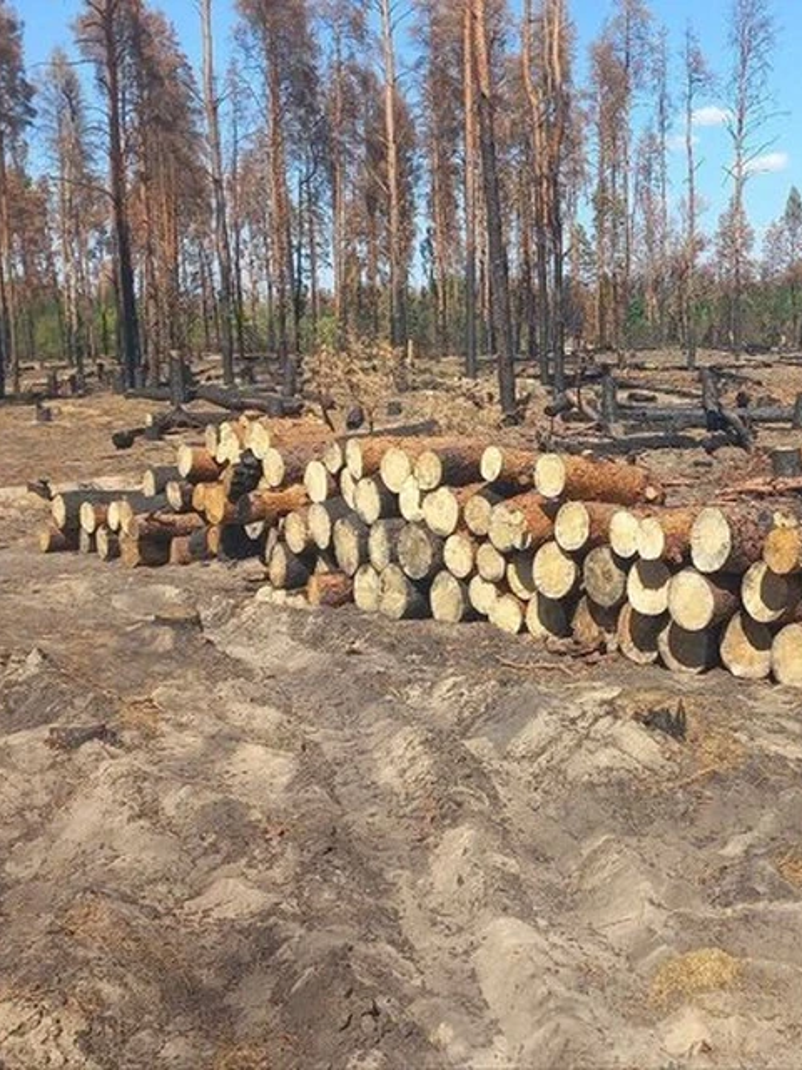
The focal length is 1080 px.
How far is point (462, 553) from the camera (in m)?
8.15
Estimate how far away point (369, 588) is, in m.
8.80
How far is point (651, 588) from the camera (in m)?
6.81
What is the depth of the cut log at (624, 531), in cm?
682.4
